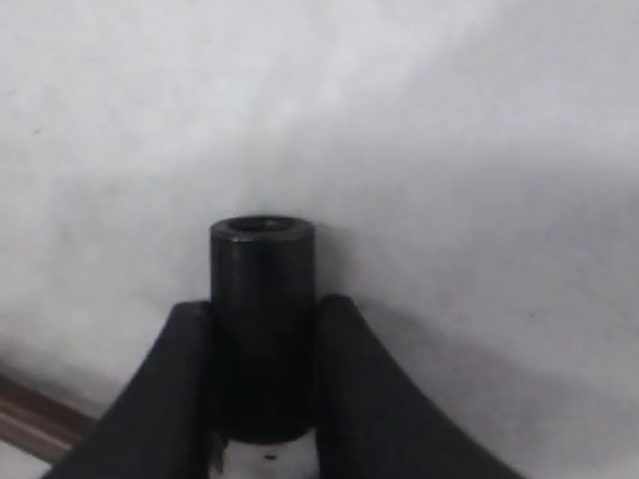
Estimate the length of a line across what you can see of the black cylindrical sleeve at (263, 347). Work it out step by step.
Actual size ≈ 3.6 cm
Opposite edges: (263, 215), (263, 443)
Size in the image = 443 - 215 = 228 px
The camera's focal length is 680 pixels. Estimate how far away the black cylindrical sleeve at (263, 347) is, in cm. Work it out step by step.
Depth = focal length · actual size / size in the image = 680 · 3.6 / 228 = 10.7 cm
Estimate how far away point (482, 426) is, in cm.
11.8
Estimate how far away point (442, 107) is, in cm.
11.4
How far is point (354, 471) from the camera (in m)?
0.074
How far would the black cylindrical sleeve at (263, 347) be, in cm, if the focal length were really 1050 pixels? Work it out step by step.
Depth = focal length · actual size / size in the image = 1050 · 3.6 / 228 = 16.6 cm
